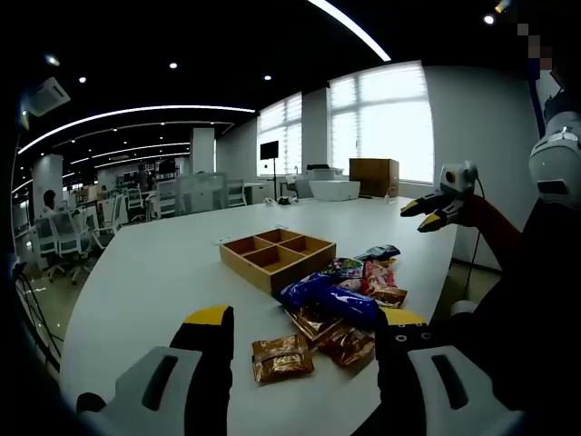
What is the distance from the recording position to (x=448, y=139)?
1.600 metres

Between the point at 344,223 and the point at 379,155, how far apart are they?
209.1cm

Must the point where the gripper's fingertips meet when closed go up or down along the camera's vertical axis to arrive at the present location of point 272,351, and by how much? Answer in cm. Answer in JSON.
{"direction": "down", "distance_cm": 10.3}

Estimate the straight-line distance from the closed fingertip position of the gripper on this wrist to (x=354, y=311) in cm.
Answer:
14.9

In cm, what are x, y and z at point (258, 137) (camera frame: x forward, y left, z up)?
(443.8, 108.9, 210.3)

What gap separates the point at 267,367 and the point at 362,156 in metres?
2.863

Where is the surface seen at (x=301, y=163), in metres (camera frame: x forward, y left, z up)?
(3.499, -0.013, 1.067)

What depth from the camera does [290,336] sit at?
0.686 feet

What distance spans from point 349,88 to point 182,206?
2909 millimetres

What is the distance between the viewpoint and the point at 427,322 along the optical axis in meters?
0.218

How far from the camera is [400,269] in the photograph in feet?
1.285

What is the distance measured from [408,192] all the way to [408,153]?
1.662ft

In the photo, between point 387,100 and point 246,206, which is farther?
point 387,100

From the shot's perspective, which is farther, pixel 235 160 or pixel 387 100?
pixel 235 160

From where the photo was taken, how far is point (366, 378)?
0.489 ft

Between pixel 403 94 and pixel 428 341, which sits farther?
pixel 403 94

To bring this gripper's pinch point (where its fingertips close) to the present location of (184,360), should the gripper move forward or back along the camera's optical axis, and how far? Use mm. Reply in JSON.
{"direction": "back", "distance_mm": 77}

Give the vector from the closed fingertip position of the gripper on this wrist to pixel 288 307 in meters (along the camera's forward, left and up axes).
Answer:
(0.139, 0.017, -0.079)

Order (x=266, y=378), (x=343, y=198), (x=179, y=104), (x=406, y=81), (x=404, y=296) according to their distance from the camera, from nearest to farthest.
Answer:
(x=266, y=378)
(x=404, y=296)
(x=343, y=198)
(x=406, y=81)
(x=179, y=104)

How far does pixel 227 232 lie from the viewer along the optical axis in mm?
668

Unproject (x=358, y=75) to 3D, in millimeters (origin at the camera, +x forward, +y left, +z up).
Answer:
(2289, -908, 2302)

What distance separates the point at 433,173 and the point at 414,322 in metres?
2.433

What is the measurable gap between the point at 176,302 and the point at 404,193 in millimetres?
2541

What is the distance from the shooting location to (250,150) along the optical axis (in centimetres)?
474.4

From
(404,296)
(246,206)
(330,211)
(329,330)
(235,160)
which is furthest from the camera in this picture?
(235,160)

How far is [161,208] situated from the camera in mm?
2330

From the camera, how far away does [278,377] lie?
156mm
